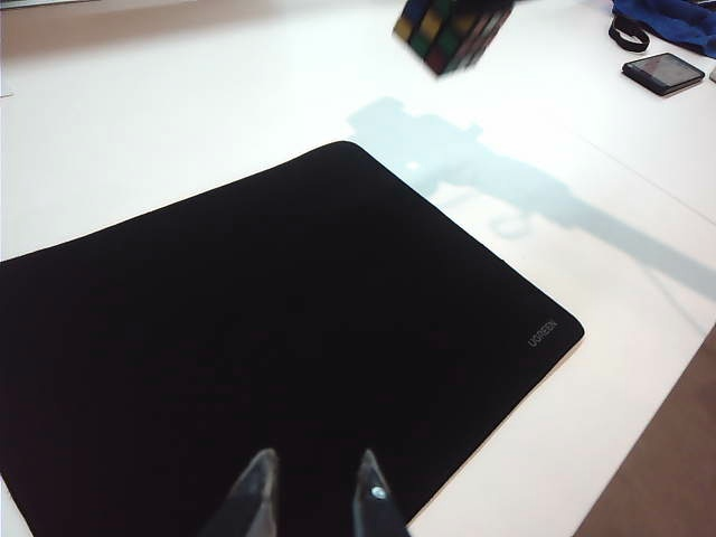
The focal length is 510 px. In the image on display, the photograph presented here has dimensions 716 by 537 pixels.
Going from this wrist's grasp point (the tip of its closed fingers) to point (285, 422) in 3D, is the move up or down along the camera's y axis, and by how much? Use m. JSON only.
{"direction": "down", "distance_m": 0.053}

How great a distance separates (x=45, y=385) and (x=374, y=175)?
1.025 feet

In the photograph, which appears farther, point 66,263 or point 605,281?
point 605,281

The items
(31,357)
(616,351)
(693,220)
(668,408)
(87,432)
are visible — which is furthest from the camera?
(693,220)

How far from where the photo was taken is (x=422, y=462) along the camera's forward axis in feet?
1.000

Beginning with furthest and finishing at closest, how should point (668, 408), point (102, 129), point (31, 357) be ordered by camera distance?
point (102, 129) > point (668, 408) > point (31, 357)

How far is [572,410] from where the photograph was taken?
0.357 meters

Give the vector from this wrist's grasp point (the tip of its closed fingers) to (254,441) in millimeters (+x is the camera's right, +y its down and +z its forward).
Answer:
(-56, 61, 198)

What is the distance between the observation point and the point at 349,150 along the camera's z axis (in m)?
0.501

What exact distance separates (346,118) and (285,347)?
29.8cm

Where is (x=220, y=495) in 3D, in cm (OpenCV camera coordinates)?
(-7.8, 11.9, 27.0)

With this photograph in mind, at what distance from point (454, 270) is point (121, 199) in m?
0.270

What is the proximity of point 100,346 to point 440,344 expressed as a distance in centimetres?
22.2

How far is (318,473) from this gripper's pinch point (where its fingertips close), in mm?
209

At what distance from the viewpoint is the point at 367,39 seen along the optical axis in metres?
0.678

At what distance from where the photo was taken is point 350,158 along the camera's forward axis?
0.493 metres

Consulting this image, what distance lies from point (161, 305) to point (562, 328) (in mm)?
298

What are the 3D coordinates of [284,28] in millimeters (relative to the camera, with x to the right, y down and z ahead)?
(-105, -306, 647)

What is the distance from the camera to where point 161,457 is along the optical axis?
0.908ft

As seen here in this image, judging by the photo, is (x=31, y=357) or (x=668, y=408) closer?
(x=31, y=357)

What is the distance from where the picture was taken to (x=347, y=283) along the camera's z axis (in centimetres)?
38.6

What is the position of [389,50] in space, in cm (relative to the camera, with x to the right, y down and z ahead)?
(2.9, -28.9, 67.2)

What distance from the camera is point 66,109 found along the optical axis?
0.455 meters

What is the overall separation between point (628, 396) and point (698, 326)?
0.411ft

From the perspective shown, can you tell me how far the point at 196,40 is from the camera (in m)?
0.582

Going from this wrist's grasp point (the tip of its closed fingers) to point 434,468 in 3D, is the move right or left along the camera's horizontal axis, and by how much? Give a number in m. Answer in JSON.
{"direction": "right", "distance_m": 0.049}
